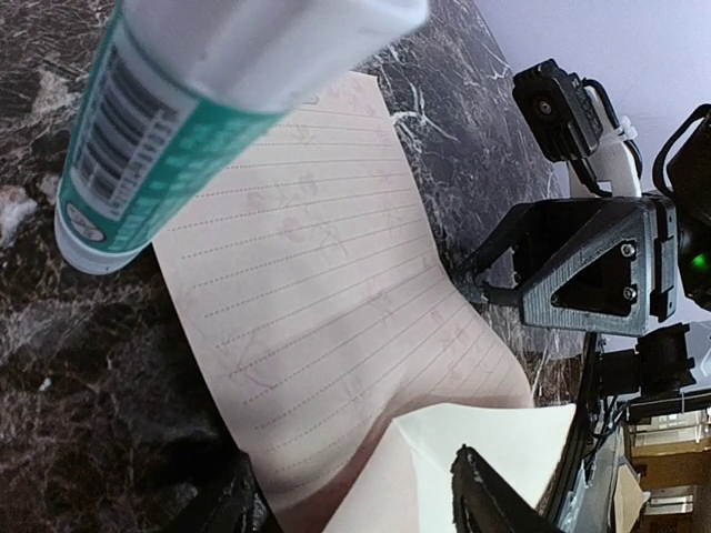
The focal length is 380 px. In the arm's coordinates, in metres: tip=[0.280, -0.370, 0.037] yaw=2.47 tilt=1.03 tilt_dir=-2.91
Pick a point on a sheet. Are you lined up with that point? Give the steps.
Sheet: pixel (329, 327)
Going straight down, the gripper lands at: (309, 460)
Gap right in the picture ≈ 0.011 m
Gap up in the picture ≈ 0.044 m
Picture right, in the arm's axes = (cos(yaw), sin(yaw)) = (cos(2.47), sin(2.47)) = (-0.783, 0.622)
Picture up, in the arm's axes = (-sin(yaw), cos(yaw)) = (-0.622, -0.783)
Move = gap right * picture right + gap up * picture up = 0.011 * (-0.783, 0.622) + 0.044 * (-0.622, -0.783) = (-0.036, -0.028) m
Goal = tip + move = (0.280, -0.370) + (-0.036, -0.028) = (0.244, -0.398) m
Length of the move = sqrt((-0.036)^2 + (-0.028)^2) = 0.046 m
Lined up (within 0.02 m)? 0.046 >= 0.02, so no
